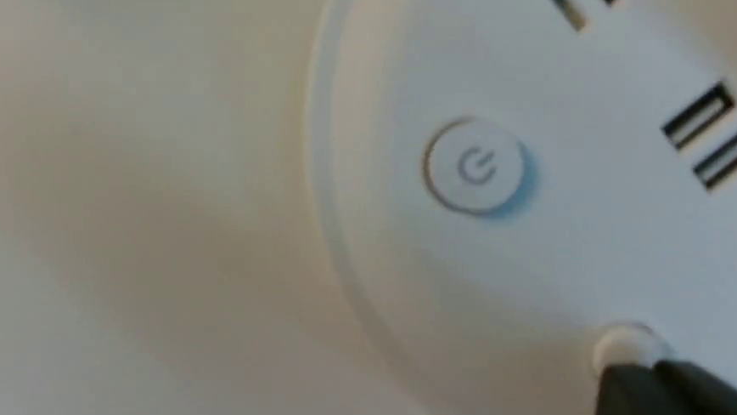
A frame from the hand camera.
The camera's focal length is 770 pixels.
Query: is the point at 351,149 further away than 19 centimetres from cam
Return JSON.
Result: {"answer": false}
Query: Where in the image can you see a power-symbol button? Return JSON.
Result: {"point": [476, 165]}
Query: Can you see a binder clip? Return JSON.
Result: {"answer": false}
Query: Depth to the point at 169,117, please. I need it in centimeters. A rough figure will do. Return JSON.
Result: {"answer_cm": 16}
